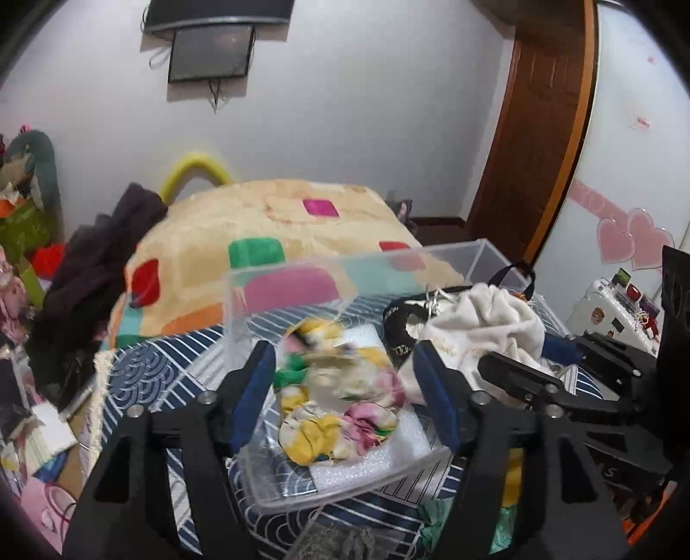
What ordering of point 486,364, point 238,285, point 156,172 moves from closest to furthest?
1. point 486,364
2. point 238,285
3. point 156,172

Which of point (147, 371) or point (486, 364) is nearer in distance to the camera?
point (486, 364)

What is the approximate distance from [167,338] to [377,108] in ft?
5.281

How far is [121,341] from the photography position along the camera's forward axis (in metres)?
0.311

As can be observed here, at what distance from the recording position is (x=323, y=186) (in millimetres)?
807

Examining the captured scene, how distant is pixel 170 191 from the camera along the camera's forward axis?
114.4cm

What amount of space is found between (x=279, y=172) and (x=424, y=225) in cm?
128.3

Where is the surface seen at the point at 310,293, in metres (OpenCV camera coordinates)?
(-0.029, 0.012, 0.216)

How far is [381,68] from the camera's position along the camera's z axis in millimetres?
1179

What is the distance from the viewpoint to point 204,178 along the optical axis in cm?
120.0

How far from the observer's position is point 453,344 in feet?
0.546

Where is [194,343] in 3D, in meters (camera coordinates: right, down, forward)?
(-0.138, 0.059, 0.209)

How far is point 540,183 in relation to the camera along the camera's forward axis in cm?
144.0

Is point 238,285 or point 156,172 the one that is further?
point 156,172

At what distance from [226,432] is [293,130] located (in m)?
1.484

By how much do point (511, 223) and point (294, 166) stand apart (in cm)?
164.9

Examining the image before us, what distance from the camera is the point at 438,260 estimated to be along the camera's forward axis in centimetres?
24.7
